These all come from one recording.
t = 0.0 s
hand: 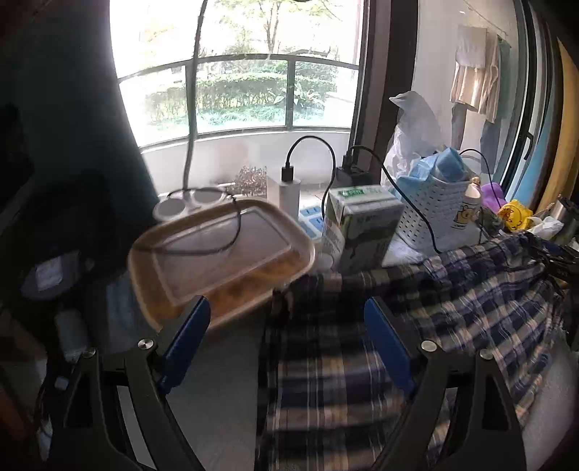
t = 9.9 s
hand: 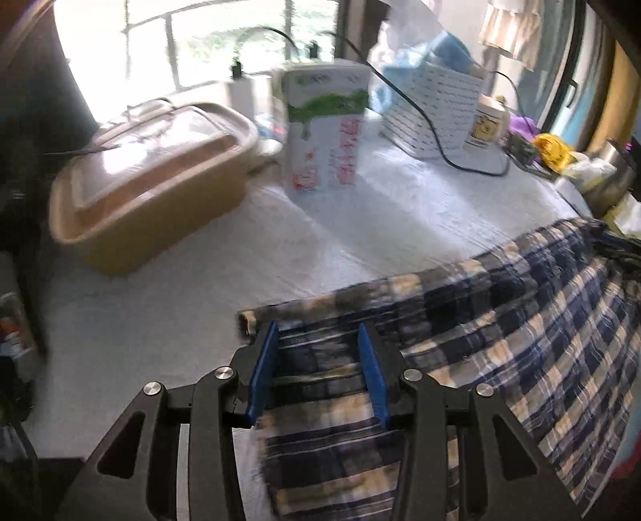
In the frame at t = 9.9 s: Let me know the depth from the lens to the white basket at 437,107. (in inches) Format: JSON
{"value_in": 7.6}
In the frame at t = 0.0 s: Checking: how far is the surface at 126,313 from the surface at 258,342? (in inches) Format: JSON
{"value_in": 6.0}
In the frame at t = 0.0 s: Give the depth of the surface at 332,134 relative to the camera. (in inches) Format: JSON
{"value_in": 70.0}
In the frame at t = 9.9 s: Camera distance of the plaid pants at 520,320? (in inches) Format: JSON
{"value_in": 4.7}
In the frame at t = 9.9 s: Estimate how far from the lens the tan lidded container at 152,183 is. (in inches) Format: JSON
{"value_in": 4.8}
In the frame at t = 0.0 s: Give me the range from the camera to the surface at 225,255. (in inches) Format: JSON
{"value_in": 7.9}
